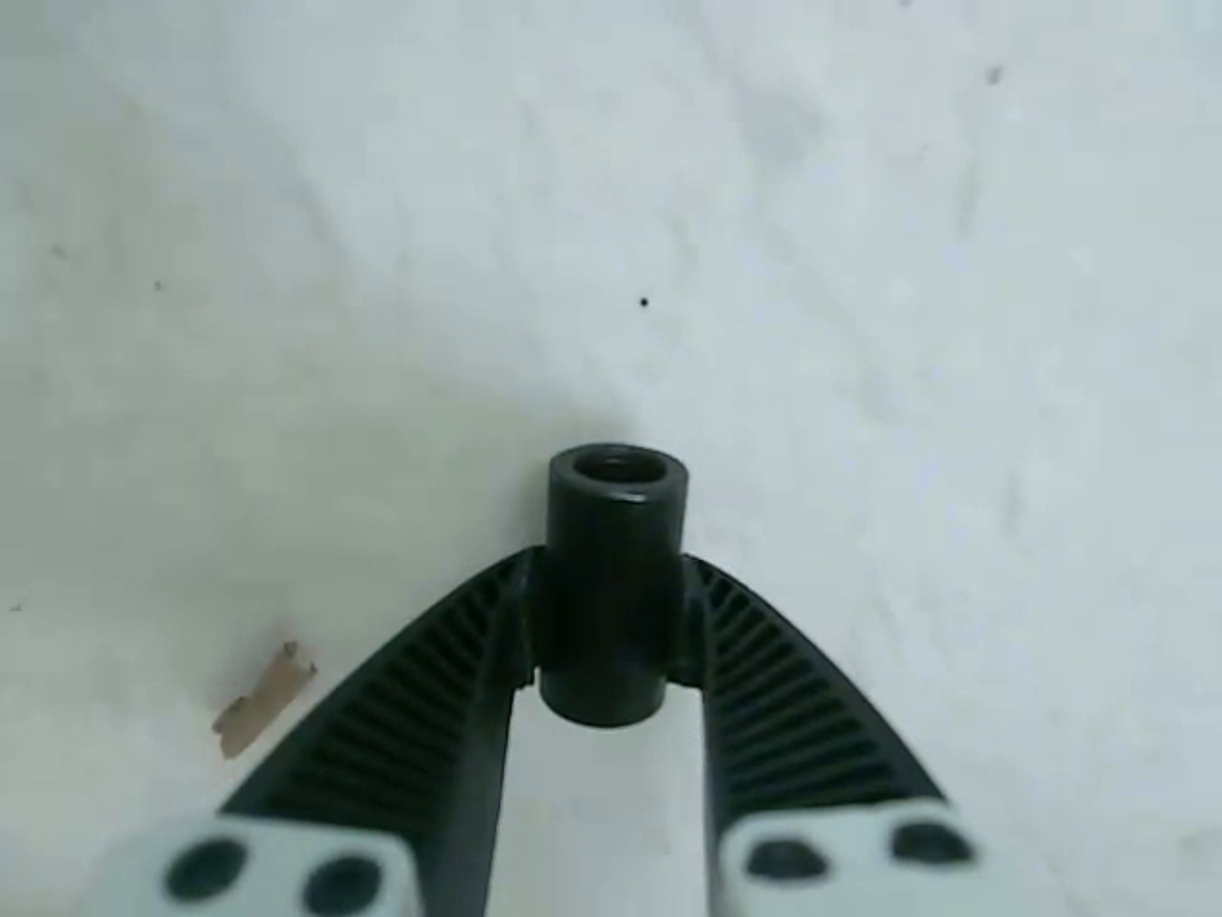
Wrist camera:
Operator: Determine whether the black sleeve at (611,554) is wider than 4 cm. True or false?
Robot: False.
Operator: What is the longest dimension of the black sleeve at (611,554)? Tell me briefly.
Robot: Around 4.0 cm long.
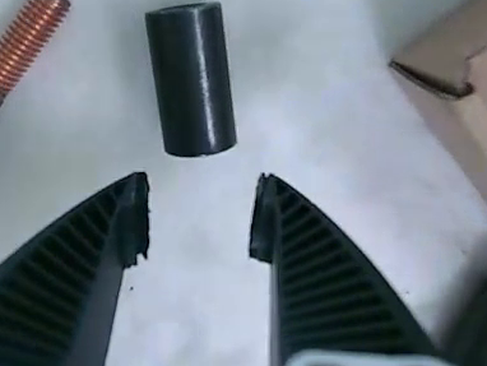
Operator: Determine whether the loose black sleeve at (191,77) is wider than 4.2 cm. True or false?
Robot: False.
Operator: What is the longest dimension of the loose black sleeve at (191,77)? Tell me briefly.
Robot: Around 3.8 cm long.
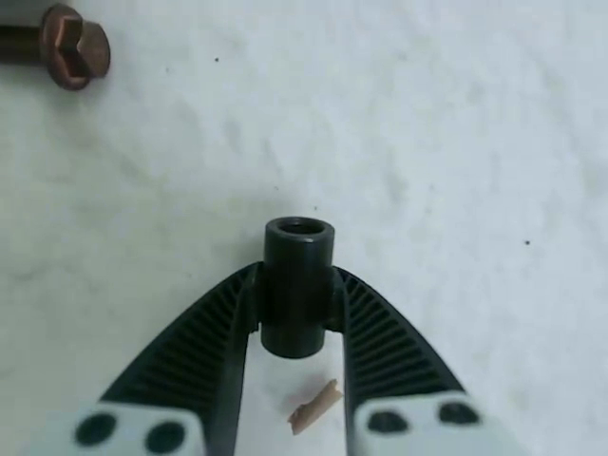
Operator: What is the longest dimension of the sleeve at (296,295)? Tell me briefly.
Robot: Around 3.9 cm long.
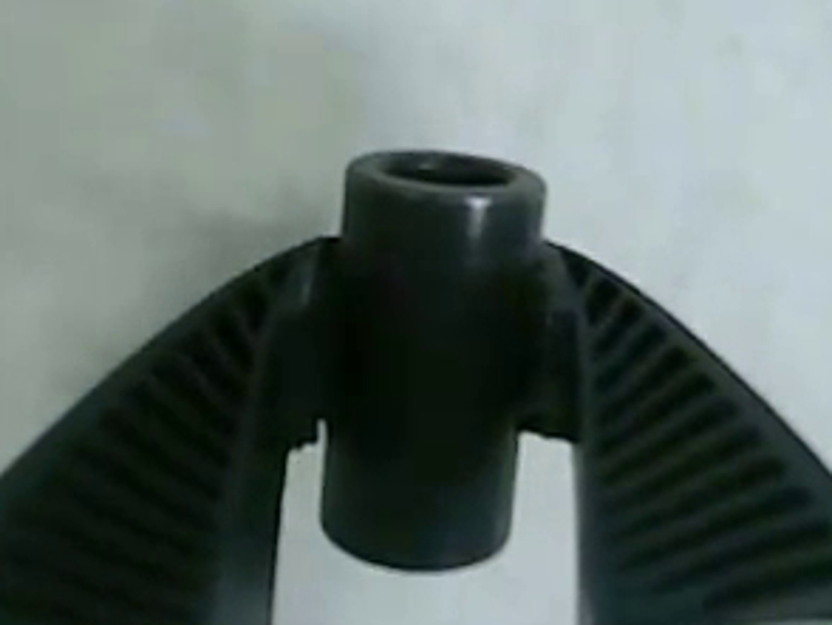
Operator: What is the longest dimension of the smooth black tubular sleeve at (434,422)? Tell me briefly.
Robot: Around 4.0 cm long.
